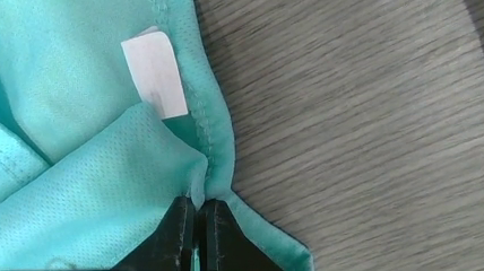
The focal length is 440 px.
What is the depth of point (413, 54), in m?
0.127
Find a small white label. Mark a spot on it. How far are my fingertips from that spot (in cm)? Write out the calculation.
Where the fingertips would meet: at (202, 213), depth ≈ 14.9 cm
Small white label: at (147, 52), depth ≈ 13.5 cm
Ahead = object depth - fingertip depth = 13.5 - 14.9 = -1.4 cm
Right of the fingertips ≈ -1.7 cm
Down from the fingertips ≈ -5.1 cm
Distance = sqrt(ahead^2 + right^2 + down^2) = sqrt((-1.4)^2 + (-1.7)^2 + (-5.1)^2) = 5.6 cm
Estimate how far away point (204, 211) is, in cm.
13.7
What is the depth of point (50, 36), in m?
0.139
